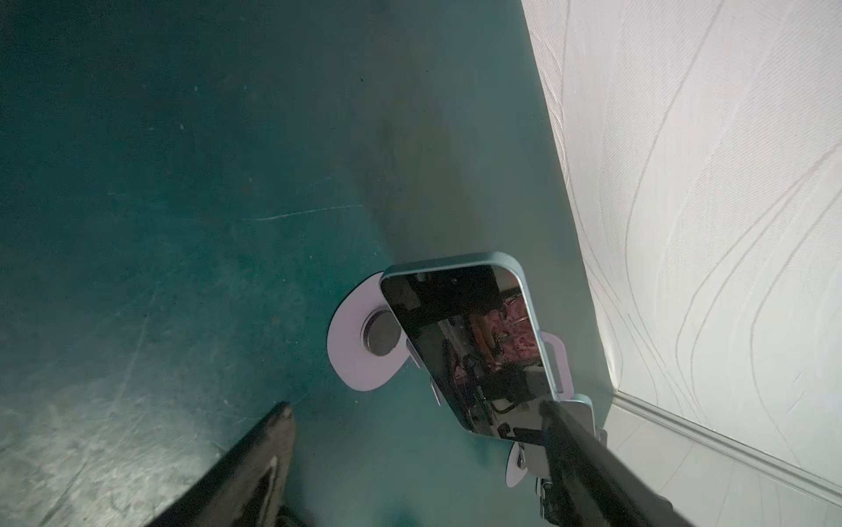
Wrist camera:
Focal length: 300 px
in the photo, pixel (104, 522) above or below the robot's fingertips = below
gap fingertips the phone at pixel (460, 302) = 0.057 meters
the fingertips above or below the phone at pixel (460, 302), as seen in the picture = below
